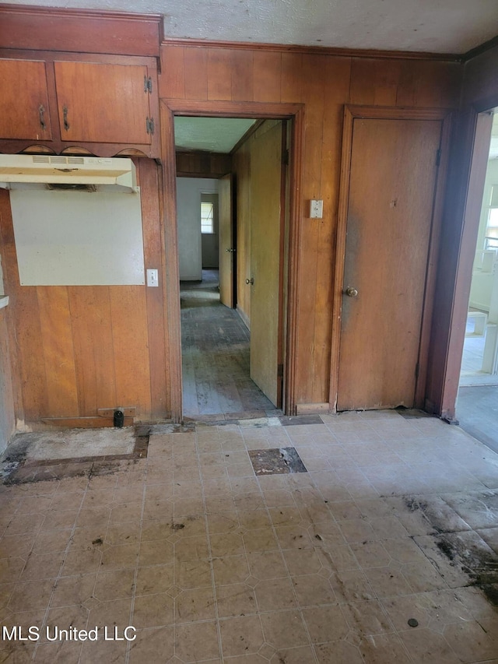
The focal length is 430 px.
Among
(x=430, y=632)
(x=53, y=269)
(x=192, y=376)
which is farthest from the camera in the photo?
(x=192, y=376)

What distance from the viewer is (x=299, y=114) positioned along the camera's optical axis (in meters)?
2.72

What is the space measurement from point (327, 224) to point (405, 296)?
2.56 ft

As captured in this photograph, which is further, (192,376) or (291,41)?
(192,376)

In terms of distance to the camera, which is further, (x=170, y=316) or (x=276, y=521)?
(x=170, y=316)

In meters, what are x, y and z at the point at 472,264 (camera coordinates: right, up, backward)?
(1.52, 0.46, -2.90)

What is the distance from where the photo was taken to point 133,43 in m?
2.27

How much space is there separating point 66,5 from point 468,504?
3.20m

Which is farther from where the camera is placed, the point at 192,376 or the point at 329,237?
the point at 192,376

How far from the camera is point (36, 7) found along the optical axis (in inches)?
83.7

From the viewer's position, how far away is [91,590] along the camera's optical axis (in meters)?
1.64

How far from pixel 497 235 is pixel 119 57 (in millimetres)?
6456

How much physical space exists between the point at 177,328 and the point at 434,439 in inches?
73.7

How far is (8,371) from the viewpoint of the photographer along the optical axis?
8.95 feet

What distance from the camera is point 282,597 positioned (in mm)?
1624

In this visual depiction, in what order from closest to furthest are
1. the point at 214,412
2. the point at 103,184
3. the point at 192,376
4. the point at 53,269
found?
the point at 103,184 → the point at 53,269 → the point at 214,412 → the point at 192,376

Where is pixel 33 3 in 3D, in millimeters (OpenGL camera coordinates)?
(-1063, 1617, -2100)

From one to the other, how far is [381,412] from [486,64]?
2351 mm

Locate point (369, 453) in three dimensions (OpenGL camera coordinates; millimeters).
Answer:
(747, -749, -2633)

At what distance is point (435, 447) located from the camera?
8.88 ft

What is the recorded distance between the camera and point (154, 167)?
2668 mm

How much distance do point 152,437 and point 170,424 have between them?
200mm

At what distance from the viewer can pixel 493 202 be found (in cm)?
671
